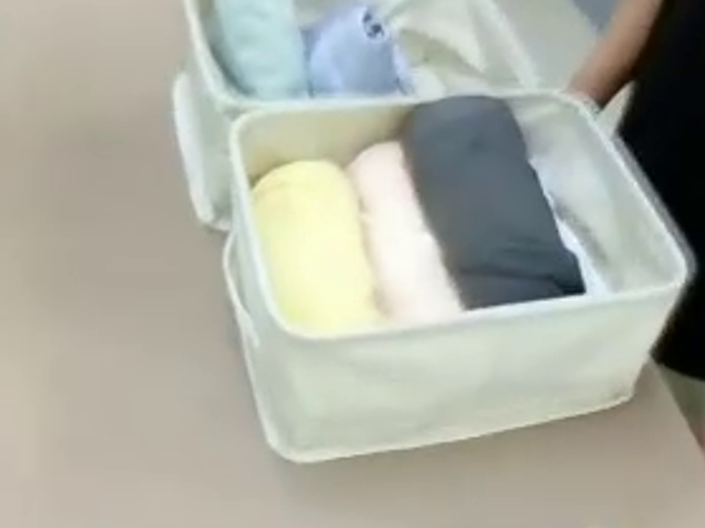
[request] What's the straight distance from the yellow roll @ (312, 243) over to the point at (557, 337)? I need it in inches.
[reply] 7.0 inches
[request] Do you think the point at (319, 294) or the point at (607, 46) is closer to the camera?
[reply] the point at (319, 294)
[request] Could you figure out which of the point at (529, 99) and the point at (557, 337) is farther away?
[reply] the point at (529, 99)
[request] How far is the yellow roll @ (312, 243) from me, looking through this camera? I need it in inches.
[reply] 24.7 inches
